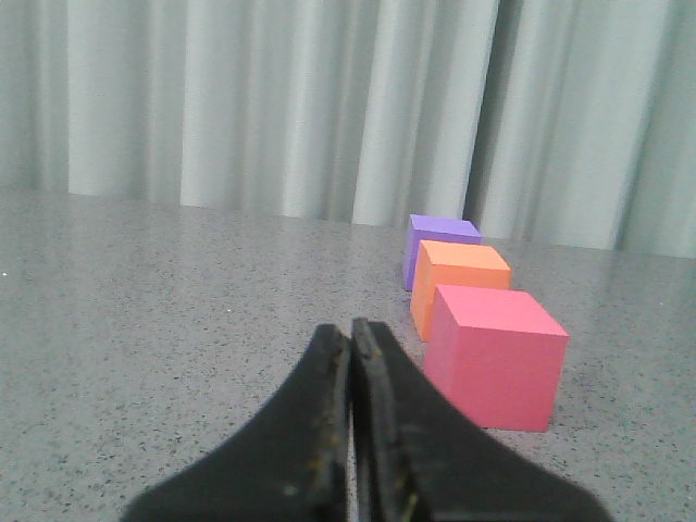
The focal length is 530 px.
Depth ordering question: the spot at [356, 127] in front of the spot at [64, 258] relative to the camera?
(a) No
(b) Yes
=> a
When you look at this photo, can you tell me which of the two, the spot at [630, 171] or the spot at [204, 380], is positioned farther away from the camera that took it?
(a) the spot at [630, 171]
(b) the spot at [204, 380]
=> a
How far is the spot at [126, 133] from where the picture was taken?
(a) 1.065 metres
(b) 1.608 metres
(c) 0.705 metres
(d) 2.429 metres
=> c
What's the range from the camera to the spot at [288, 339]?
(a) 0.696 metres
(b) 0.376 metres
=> b
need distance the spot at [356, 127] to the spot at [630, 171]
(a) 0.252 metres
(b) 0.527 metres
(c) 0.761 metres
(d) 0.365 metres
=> d
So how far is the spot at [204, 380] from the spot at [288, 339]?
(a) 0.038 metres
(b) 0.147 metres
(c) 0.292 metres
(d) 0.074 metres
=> d
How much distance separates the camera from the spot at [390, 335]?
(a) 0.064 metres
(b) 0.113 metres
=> b
